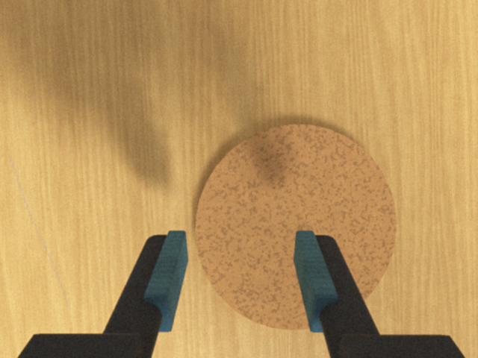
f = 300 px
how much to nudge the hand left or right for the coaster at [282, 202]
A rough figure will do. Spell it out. Two centimetres right
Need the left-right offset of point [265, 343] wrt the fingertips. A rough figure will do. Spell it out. One centimetre right
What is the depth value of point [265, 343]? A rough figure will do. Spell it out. Fourteen centimetres
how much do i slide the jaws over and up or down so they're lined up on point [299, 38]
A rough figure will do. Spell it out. Three centimetres right; seven centimetres up
